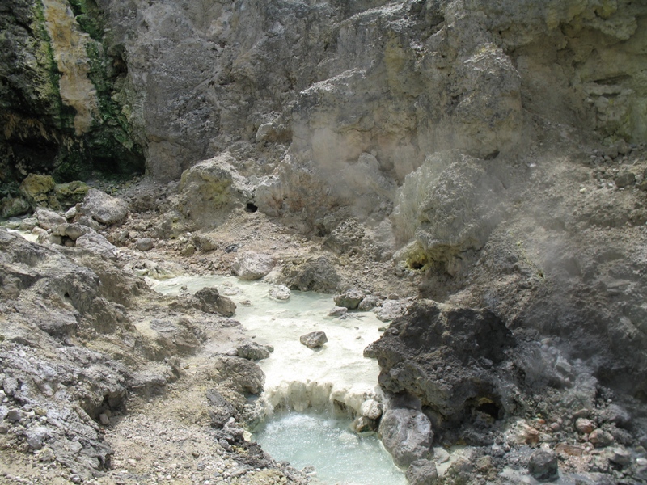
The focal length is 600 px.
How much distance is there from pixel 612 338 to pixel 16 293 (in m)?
5.95

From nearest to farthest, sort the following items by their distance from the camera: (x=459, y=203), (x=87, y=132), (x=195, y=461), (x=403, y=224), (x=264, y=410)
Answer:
(x=195, y=461)
(x=264, y=410)
(x=459, y=203)
(x=403, y=224)
(x=87, y=132)

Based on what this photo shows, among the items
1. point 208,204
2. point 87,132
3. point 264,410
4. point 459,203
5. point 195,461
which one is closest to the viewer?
point 195,461

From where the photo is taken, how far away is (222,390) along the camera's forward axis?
6.18 metres

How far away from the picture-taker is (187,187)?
1359 cm

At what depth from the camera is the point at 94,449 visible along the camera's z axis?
4465 millimetres

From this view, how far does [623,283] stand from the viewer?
6285mm

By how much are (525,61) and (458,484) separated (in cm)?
686

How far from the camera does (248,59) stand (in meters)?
14.7

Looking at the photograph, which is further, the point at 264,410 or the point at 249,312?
the point at 249,312

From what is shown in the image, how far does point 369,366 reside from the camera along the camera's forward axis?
22.3 feet

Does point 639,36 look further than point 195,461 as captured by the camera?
Yes

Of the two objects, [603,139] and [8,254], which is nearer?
[8,254]

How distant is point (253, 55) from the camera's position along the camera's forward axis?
14.6 metres

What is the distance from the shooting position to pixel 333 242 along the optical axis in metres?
10.9

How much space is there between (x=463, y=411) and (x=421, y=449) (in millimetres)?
670

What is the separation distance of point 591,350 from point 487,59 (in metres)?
4.96

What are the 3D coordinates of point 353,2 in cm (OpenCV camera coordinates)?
(65, -531, 1319)

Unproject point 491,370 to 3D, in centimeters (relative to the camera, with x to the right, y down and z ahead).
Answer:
(166, 127, 592)

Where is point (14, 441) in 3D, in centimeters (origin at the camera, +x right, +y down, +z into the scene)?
(-211, 136, 408)

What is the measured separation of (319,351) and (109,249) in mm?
5920

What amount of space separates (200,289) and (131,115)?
8.23 metres

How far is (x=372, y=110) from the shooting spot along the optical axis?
11.3m
